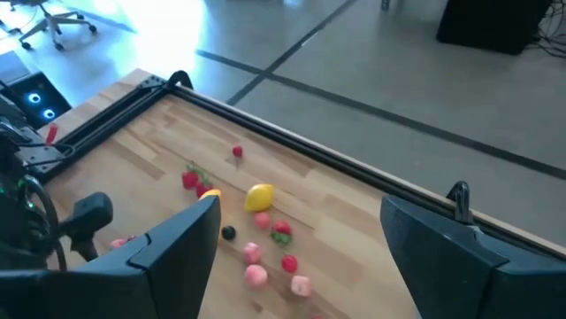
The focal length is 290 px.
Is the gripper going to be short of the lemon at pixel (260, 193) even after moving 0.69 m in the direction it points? no
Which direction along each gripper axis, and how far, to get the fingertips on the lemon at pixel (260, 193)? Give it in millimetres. left: 48 mm, then down: 174 mm, then forward: 345 mm
